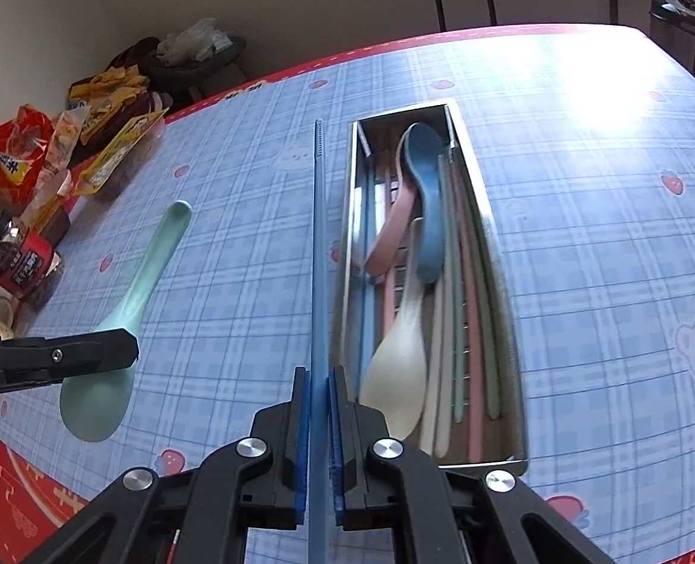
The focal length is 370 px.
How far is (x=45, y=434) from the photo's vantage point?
10.64 inches

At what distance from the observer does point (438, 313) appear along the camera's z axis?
0.223 m

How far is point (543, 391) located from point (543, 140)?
0.224 metres

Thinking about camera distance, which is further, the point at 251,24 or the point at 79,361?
the point at 251,24

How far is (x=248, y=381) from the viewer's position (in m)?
0.243

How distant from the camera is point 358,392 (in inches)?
8.12

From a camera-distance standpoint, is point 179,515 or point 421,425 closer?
point 179,515

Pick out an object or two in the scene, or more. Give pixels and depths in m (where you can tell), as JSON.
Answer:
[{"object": "blue plaid tablecloth", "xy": [617, 243], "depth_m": 0.210}, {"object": "green spoon", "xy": [139, 296]}, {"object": "blue chopstick", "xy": [317, 255]}]

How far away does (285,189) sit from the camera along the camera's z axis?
0.347 meters

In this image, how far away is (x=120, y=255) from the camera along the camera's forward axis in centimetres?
38.7

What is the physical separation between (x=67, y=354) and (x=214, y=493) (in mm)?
111

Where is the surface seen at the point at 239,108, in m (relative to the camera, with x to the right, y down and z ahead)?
(-0.161, -0.267, 0.501)

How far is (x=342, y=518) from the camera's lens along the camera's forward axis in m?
0.067

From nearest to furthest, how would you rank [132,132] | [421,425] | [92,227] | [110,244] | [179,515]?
[179,515] → [421,425] → [110,244] → [92,227] → [132,132]

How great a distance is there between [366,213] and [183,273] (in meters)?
0.184

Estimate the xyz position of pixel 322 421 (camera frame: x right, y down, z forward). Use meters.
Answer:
(-0.007, 0.044, 0.110)

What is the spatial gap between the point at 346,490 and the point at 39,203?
910 mm

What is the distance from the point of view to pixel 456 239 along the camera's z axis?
0.248 m
